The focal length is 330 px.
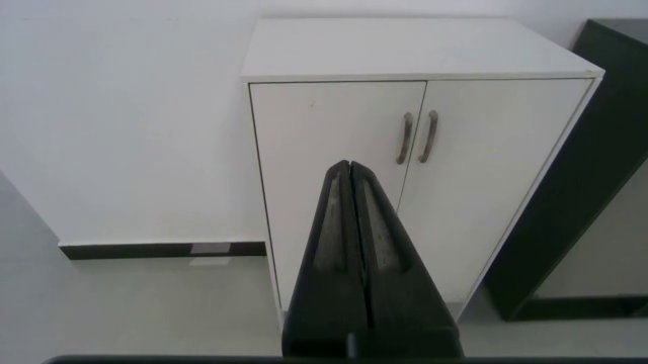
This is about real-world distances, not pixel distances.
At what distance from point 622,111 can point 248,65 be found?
2.557 feet

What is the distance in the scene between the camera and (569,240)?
33.13 inches

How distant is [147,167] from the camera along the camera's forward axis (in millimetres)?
919

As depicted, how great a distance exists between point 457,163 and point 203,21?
587 mm

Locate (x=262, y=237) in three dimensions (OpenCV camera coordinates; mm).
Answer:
(-212, 179, 1166)

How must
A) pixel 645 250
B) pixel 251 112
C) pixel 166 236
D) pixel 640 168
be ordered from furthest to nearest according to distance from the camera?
pixel 166 236 > pixel 645 250 > pixel 640 168 > pixel 251 112

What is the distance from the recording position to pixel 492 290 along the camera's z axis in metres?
1.164

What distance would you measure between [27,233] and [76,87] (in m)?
0.824

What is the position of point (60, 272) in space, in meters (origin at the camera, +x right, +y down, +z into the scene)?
(-0.901, 0.296, 1.123)

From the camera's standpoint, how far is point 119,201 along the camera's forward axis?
1.001 m

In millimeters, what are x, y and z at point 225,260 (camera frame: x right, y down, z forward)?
(-353, 267, 1191)

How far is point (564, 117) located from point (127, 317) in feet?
4.103

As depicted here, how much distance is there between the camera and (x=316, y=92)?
50.7cm

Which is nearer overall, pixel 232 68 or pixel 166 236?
pixel 232 68

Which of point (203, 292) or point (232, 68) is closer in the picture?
point (232, 68)

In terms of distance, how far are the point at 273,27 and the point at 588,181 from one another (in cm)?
80.7

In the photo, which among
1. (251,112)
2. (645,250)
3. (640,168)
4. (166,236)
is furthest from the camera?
(166,236)

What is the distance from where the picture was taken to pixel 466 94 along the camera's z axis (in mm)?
534

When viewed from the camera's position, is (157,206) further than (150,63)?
Yes

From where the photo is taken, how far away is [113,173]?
923 millimetres

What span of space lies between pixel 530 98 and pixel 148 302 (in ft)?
3.840

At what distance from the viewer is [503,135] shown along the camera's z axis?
1.951 feet

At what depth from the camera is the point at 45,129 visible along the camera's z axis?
816 millimetres
